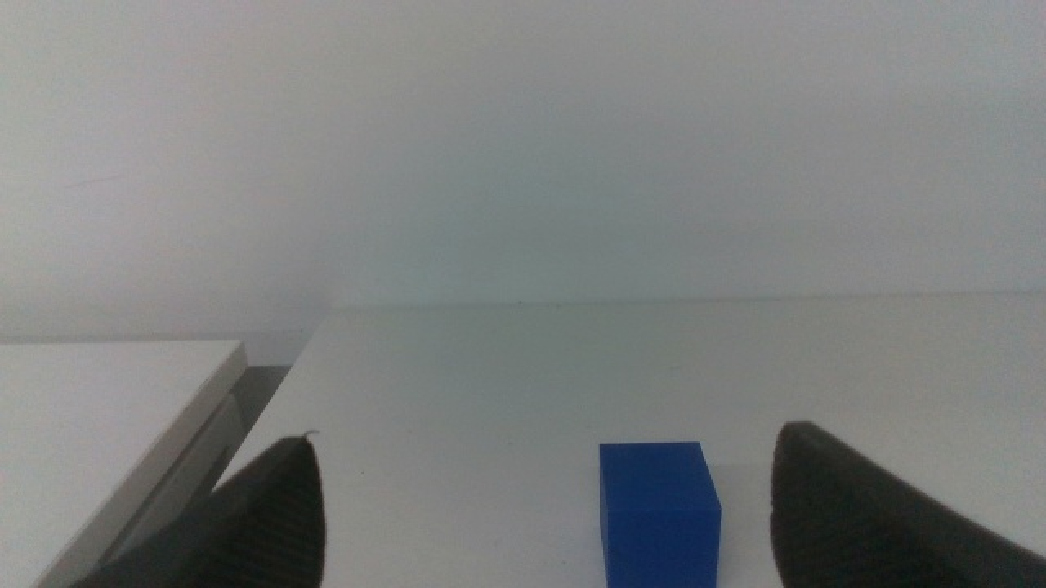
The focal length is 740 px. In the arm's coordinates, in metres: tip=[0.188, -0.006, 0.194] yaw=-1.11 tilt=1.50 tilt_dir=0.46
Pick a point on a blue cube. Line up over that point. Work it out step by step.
Blue cube: at (657, 510)
Spot straight below the gripper: below the picture
Gap right in the picture ≈ 0.053 m
Gap up in the picture ≈ 0.152 m
Picture right, in the arm's axes = (cos(yaw), sin(yaw)) = (cos(-1.11), sin(-1.11)) = (0.445, -0.896)
Picture up, in the arm's axes = (-sin(yaw), cos(yaw)) = (0.896, 0.445)
Move = gap right · picture right + gap up · picture up = 0.053 · (0.445, -0.896) + 0.152 · (0.896, 0.445) = (0.160, 0.020) m
New position = tip + move = (0.188, -0.006) + (0.160, 0.020) = (0.348, 0.014) m
Distance to move = √(0.160² + 0.020²) = 0.161 m
Lined up before the move (within 0.02 m)? 0.161 ≥ 0.02, so no
